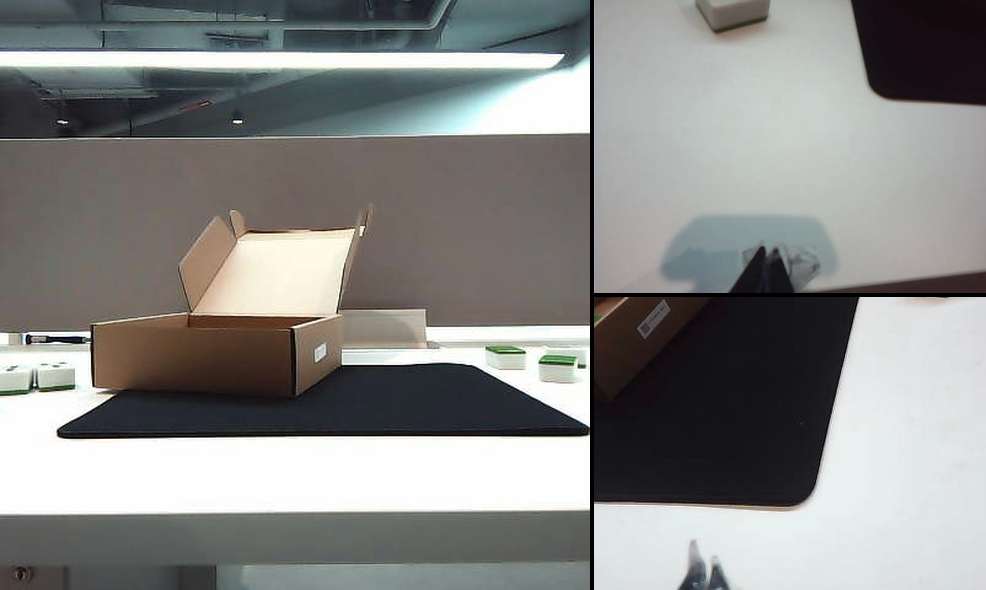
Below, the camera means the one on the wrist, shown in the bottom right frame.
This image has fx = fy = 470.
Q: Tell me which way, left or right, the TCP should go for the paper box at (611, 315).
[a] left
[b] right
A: a
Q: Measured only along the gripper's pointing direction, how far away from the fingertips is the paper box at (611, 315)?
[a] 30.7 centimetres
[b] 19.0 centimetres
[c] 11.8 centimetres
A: a
